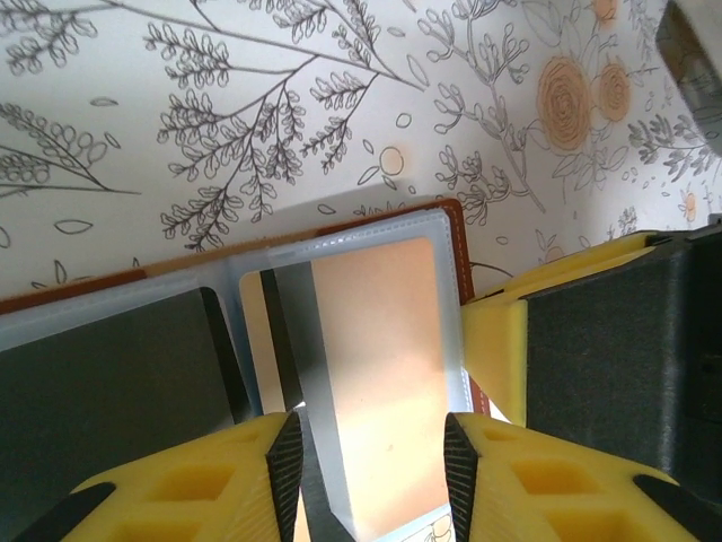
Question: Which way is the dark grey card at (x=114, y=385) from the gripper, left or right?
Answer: left

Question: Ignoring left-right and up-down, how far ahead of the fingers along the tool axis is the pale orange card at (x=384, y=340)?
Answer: 3.9 centimeters

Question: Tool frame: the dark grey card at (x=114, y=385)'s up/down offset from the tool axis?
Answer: up by 1.0 centimeters

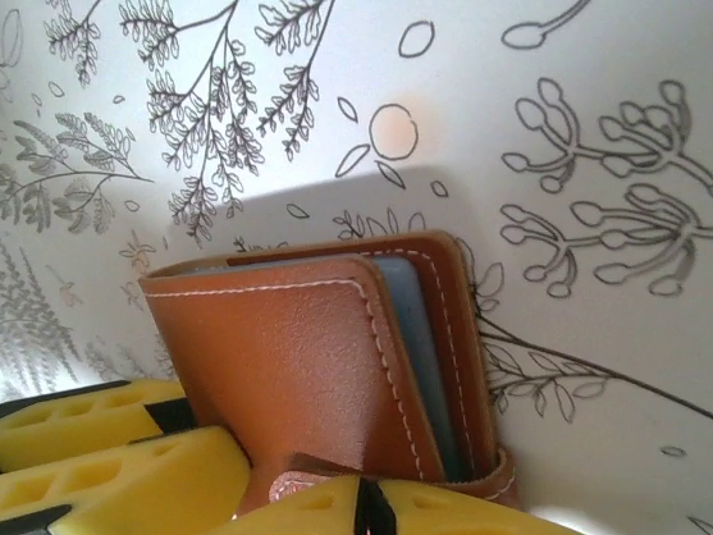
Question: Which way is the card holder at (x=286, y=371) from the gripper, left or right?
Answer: left

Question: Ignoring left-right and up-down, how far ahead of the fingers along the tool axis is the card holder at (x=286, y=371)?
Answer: 1.2 centimeters

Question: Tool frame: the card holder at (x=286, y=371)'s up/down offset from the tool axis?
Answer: up by 2.0 centimeters

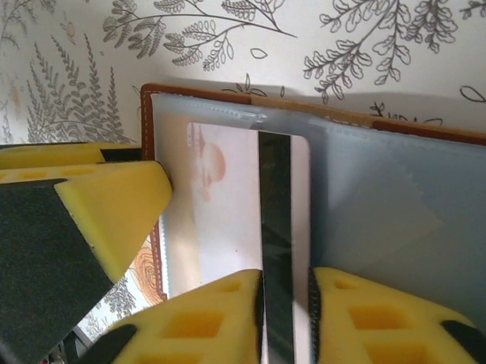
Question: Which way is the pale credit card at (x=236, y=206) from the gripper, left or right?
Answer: left

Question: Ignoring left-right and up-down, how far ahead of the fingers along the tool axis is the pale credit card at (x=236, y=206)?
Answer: 2.2 centimeters

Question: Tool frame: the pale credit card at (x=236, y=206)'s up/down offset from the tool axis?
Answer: up by 1.0 centimeters

